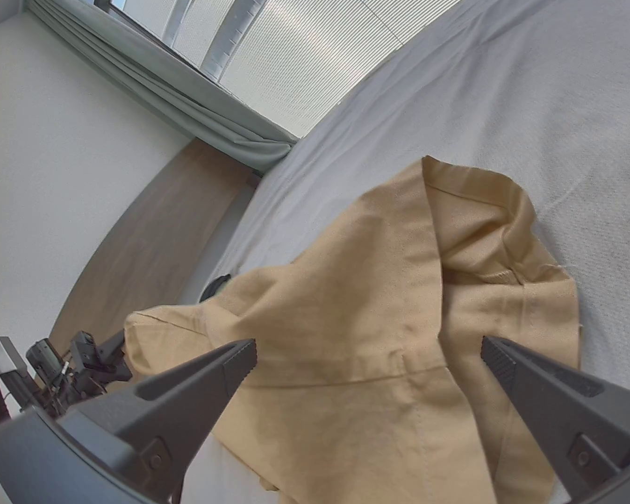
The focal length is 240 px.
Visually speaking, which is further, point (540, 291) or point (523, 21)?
point (523, 21)

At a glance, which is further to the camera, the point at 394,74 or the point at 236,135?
the point at 236,135

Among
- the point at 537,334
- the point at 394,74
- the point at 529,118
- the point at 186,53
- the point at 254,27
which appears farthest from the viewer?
the point at 186,53

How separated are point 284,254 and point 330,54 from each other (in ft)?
3.324

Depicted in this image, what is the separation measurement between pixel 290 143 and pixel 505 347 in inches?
52.28

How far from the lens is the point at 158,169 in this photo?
1.157 metres

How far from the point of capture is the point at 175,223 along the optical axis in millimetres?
1067

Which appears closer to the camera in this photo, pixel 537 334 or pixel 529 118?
pixel 537 334

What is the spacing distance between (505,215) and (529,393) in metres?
0.083

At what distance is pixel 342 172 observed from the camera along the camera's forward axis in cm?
38.1

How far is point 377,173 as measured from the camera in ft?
0.906

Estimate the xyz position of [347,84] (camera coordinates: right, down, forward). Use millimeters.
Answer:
(125, -790, 978)

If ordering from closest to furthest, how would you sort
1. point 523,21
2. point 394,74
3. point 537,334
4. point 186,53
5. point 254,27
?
point 537,334
point 523,21
point 394,74
point 254,27
point 186,53

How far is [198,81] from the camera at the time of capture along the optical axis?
0.995m

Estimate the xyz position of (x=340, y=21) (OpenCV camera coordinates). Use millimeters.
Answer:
(58, -978, 762)

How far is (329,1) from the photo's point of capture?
702 millimetres

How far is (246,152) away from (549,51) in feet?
4.227

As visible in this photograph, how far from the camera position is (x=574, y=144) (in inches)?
3.17

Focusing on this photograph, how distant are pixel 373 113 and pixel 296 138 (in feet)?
2.915

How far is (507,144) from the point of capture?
0.416ft

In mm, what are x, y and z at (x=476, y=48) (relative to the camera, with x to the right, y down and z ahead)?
(220, -291, 220)

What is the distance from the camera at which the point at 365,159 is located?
0.332 m

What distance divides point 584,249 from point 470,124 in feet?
0.525
